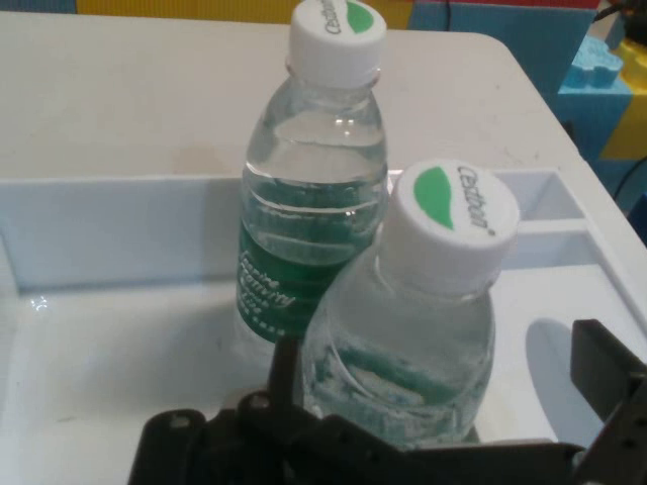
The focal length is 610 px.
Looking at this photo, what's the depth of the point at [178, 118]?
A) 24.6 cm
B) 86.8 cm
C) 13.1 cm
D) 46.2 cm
D)
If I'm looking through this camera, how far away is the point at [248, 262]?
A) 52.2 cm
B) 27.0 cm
B)
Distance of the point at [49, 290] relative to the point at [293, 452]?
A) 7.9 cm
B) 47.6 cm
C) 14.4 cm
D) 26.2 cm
D)
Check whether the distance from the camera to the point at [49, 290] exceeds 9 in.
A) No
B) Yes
B)
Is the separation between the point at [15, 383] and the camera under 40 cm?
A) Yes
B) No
A)
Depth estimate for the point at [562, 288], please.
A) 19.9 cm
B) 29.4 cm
B)
